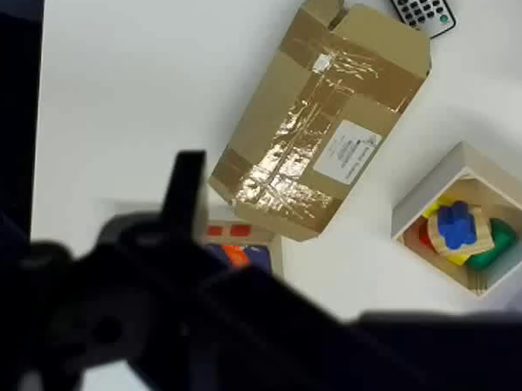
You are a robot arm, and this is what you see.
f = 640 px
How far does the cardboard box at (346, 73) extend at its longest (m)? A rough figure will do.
close to 0.29 m
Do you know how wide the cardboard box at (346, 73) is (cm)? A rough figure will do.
Probably around 15 cm.
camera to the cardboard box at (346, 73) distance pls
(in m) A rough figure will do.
I'd estimate 0.67 m.
